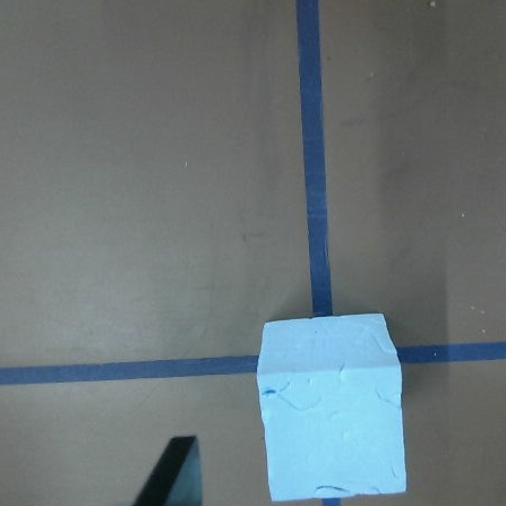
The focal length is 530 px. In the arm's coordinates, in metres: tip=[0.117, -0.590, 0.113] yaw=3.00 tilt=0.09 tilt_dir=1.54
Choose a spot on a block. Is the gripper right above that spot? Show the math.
Block: at (328, 371)
Spot straight below the gripper: (344, 367)
Gap right in the picture ≈ -0.007 m
Gap up in the picture ≈ 0.000 m
Picture right, in the arm's axes = (cos(yaw), sin(yaw)) = (cos(3.00), sin(3.00)) = (-0.990, 0.141)
Picture up, in the arm's axes = (-sin(yaw), cos(yaw)) = (-0.141, -0.990)
Move = gap right · picture right + gap up · picture up = -0.007 · (-0.990, 0.141) + 0.000 · (-0.141, -0.990) = (0.007, -0.001) m
Target = tip + move = (0.117, -0.590) + (0.007, -0.001) = (0.124, -0.591) m
Length of the move = √(0.007² + (-0.001)²) = 0.007 m
Lined up (within 0.02 m)? 0.007 < 0.02, so yes
